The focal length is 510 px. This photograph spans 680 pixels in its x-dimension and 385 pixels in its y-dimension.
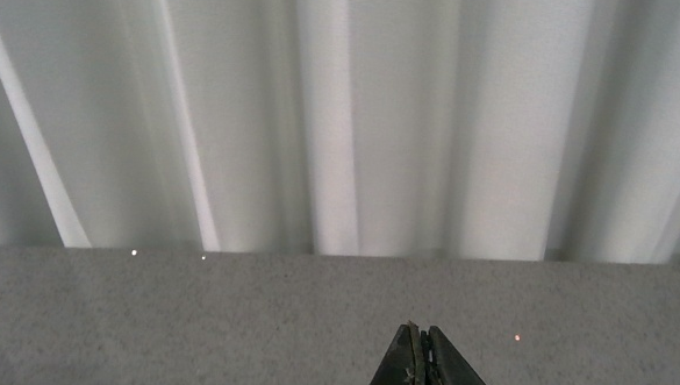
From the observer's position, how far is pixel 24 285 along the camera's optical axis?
0.542 metres

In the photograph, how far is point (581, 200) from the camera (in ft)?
1.799

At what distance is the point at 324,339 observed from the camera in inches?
17.78

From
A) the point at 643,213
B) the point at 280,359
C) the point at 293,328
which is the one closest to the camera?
the point at 280,359

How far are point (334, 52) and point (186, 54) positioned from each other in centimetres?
13.0

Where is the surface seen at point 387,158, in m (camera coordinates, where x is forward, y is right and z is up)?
(0.510, 0.048, 0.033)

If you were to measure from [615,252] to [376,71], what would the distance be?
0.327m

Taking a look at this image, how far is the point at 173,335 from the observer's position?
1.529 ft

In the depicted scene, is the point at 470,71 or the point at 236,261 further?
the point at 236,261

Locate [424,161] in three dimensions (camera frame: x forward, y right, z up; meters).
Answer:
(0.529, 0.089, 0.032)

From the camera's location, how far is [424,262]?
1.811ft

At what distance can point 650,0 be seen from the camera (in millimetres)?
436

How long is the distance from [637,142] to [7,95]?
609mm

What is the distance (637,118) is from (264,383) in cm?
42.0

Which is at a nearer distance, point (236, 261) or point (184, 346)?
point (184, 346)

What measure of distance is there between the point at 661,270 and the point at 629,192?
9.8cm

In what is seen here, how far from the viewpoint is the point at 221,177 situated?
1.754 feet

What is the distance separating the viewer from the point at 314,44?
0.459 meters

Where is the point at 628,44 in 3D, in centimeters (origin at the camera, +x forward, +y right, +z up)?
(46.1, 26.6, 13.7)

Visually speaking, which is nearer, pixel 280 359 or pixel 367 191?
pixel 280 359

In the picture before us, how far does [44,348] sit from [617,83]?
1.921 ft

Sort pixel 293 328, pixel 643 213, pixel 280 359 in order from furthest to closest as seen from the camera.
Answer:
pixel 643 213 > pixel 293 328 > pixel 280 359

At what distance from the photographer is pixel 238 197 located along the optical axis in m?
0.554
